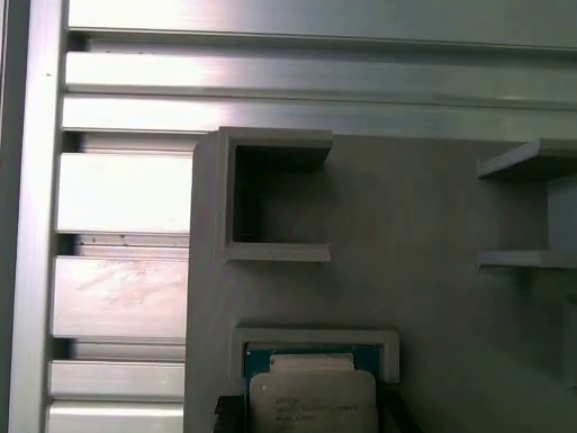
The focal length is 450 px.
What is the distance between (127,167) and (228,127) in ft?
0.200

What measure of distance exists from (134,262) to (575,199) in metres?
0.161

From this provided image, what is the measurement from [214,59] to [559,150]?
0.414 ft

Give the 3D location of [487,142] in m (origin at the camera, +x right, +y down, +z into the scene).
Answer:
(0.077, -0.029, 0.173)

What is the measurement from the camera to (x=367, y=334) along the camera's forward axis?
0.154 meters

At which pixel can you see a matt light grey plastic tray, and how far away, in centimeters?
(432,247), 16.8 centimeters

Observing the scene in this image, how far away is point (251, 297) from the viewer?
164mm

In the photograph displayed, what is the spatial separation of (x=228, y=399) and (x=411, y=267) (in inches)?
3.17

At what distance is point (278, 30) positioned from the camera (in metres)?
0.178

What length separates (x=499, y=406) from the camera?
165mm

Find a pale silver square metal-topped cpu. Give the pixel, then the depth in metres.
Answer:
(314, 427), 0.143 metres

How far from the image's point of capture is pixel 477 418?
16.4 centimetres

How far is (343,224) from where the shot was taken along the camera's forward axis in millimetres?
167

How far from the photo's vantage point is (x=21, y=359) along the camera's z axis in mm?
167

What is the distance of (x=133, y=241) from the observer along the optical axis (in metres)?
0.173

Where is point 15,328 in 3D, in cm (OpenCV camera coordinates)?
(-10.5, 4.3, 16.7)
